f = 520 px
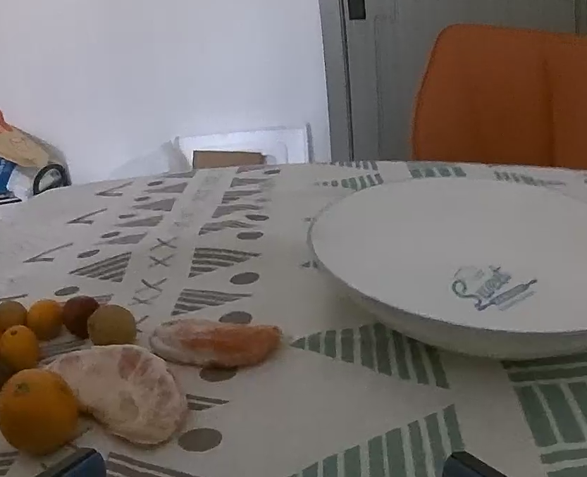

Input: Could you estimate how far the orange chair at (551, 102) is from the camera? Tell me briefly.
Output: Close to 0.753 m.
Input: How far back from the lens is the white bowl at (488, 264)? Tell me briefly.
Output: Estimated at 0.321 m.
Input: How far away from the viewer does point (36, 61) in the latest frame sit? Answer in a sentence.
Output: I'd estimate 1.747 m.
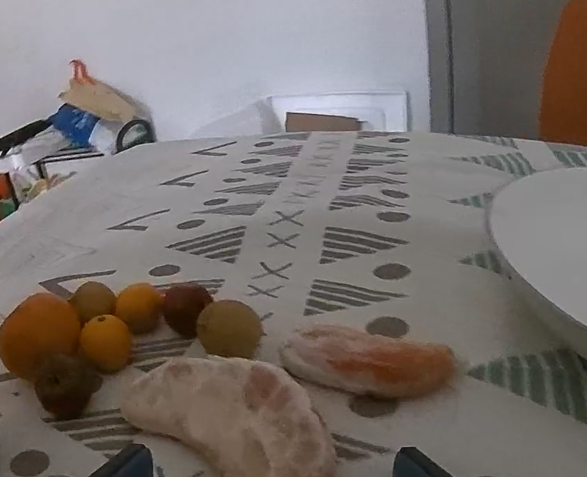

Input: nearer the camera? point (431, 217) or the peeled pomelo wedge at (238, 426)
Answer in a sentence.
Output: The peeled pomelo wedge at (238, 426) is closer.
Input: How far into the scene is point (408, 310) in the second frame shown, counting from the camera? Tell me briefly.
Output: Around 0.237 m.
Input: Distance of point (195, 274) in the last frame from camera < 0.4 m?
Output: yep
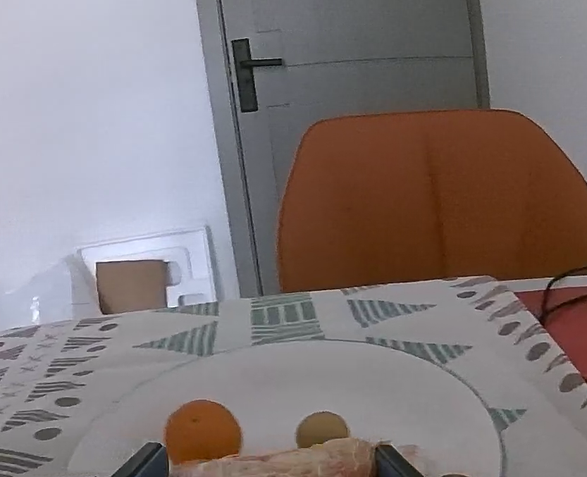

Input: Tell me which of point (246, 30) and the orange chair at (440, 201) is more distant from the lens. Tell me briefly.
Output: Probably point (246, 30).
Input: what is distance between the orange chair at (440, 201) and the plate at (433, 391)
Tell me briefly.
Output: approx 0.530 m
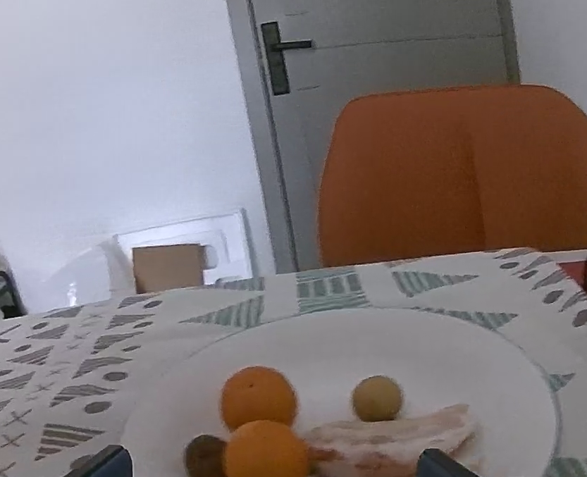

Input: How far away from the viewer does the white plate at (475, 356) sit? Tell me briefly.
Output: 0.265 m or so.
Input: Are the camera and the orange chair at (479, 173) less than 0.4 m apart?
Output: nope
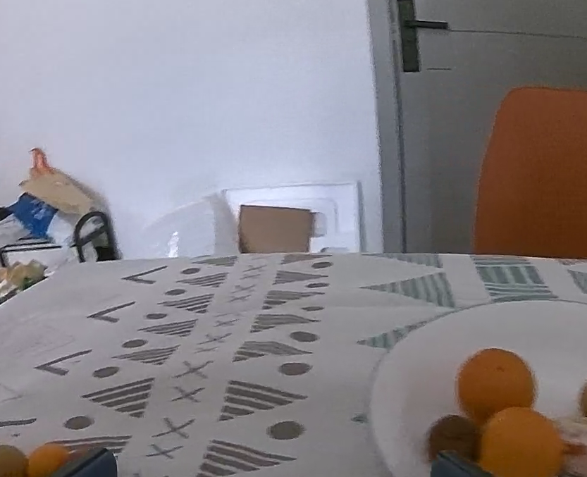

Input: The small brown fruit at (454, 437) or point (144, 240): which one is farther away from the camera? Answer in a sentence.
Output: My answer is point (144, 240).
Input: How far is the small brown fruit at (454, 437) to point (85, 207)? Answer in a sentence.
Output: My estimate is 1.771 m.
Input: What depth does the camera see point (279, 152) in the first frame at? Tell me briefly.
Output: Looks like 1.780 m.
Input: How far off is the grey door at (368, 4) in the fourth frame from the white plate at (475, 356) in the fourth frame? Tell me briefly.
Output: Approximately 1.507 m.
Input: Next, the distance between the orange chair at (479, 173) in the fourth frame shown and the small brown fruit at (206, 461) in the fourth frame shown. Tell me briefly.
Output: Straight line: 0.635 m.
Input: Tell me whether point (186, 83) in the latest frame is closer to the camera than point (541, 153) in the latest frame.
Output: nope
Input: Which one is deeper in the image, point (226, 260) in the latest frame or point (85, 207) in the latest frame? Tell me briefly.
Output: Point (85, 207) in the latest frame.
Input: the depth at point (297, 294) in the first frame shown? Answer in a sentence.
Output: The depth is 0.308 m.
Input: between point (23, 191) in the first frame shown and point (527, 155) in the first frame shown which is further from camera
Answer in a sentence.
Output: My answer is point (23, 191) in the first frame shown.
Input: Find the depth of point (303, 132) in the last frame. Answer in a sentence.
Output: The depth is 1.687 m.
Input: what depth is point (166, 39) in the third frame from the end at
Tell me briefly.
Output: Somewhere near 1.559 m.
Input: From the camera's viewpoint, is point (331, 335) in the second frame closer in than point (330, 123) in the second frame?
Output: yep
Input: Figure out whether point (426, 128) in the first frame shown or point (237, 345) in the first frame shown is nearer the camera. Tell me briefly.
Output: Point (237, 345) in the first frame shown.
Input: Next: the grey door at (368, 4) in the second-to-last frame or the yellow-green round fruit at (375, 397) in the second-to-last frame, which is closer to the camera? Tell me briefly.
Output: The yellow-green round fruit, by the look of it.
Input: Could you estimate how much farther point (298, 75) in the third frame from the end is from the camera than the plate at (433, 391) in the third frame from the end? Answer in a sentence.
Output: It's 1.338 m deeper.
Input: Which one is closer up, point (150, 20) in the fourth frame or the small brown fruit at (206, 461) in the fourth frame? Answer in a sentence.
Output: The small brown fruit at (206, 461) in the fourth frame is the nearer one.
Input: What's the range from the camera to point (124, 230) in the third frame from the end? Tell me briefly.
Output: About 1.705 m.
